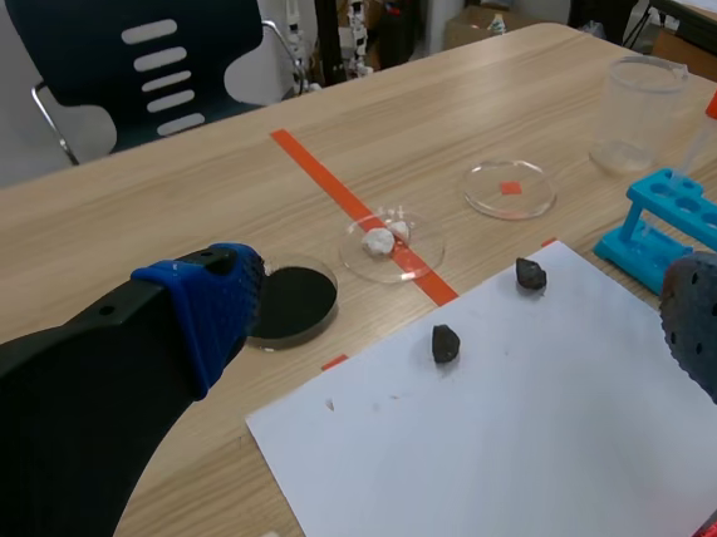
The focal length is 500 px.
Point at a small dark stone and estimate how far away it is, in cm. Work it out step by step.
Position in the image: (445, 338)
Edge pixels: (445, 325), (445, 363)
Size in the image = 363 − 325 = 38 px
Actual size ≈ 2.6 cm
Distance from the camera = focal length × actual size ÷ size in the image = 500 × 2.6 ÷ 38 = 34.2 cm
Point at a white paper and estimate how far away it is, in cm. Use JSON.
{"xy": [565, 438], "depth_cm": 30.9}
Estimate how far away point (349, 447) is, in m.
0.305
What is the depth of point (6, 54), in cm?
114.1
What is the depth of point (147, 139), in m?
1.093
